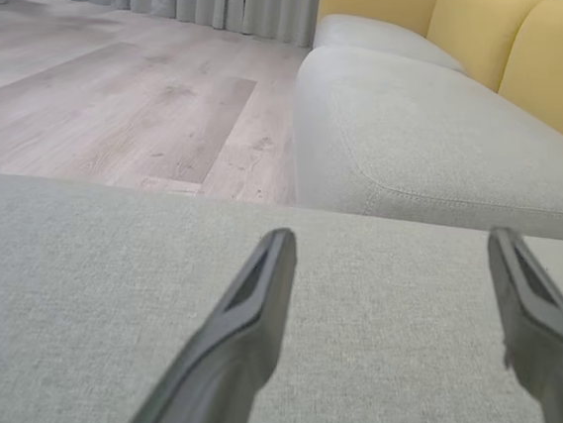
Operator: Please determine whether the point at (83, 134) is closer to the camera than the point at (164, 74). Yes or no?
Robot: yes
Operator: Given the point at (111, 29) and the point at (408, 322), return the one farther from the camera.
Robot: the point at (111, 29)
Operator: So how far away from us is the point at (122, 112) in this picture?
Robot: 1.67 m
